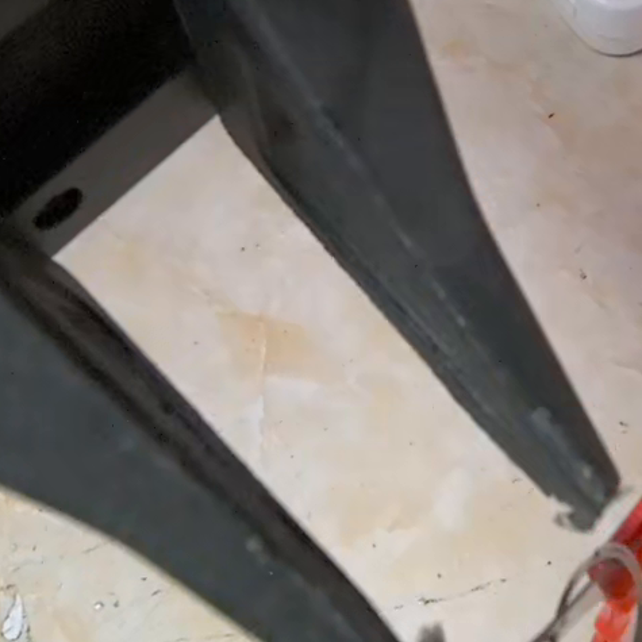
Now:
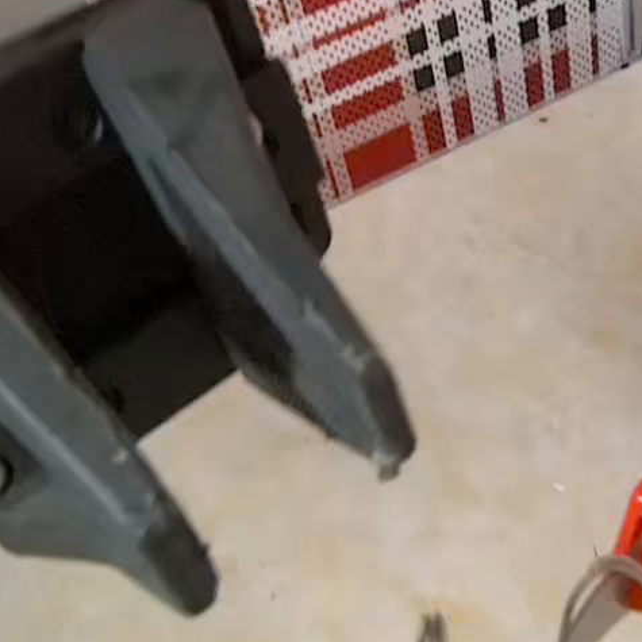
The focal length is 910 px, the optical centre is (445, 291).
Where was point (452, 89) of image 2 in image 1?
out of view
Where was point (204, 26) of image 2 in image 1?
moved
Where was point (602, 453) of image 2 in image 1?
hidden
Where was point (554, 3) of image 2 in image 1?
out of view
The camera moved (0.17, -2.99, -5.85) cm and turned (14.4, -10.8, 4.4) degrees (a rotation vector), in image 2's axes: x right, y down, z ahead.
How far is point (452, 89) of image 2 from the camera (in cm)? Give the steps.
Same point in image 1: out of view, so can't triangulate
Estimated depth ≈ 83.1 cm
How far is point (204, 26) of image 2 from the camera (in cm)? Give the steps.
Same point in image 1: it moved, so can't triangulate
Estimated depth ≈ 15.0 cm
